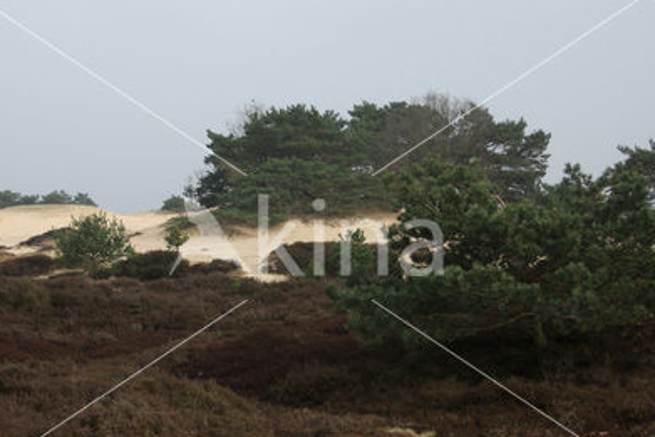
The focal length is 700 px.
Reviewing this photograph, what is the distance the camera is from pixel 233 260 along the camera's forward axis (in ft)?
103

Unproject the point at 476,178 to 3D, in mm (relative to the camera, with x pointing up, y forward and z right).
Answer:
(743, 13131, 2770)

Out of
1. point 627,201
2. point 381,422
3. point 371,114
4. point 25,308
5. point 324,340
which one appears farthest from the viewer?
point 371,114

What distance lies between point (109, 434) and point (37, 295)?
45.4 feet

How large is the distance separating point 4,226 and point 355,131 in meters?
28.7

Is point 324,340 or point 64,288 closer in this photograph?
point 324,340

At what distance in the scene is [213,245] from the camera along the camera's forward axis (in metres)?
34.9

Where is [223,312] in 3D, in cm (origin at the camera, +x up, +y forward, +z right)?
(-290, 2148, -321)

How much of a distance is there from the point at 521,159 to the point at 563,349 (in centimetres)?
3171

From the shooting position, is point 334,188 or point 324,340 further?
point 334,188

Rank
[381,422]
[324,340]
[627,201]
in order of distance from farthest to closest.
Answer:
1. [324,340]
2. [627,201]
3. [381,422]

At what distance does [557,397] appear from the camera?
10.3 m

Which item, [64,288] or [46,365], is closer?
[46,365]

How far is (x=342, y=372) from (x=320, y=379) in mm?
453

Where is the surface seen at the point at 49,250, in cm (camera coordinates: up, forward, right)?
(-171, 3723, -1493)

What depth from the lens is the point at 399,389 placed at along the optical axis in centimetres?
1198

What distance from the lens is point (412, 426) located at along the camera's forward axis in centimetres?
1024

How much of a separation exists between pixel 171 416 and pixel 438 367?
517 cm

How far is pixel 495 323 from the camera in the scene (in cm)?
1198

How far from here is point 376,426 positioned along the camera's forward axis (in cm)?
1017

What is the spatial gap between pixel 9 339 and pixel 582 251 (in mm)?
12076

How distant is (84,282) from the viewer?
23.8 m

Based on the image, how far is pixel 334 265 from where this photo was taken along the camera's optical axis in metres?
27.7
